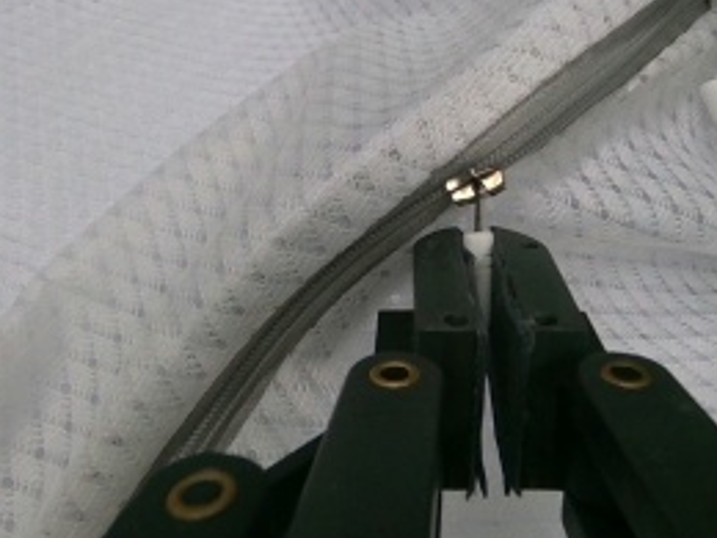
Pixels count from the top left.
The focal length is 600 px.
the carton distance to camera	Carton not visible
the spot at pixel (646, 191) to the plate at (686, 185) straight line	Not in view
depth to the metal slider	10.5 centimetres
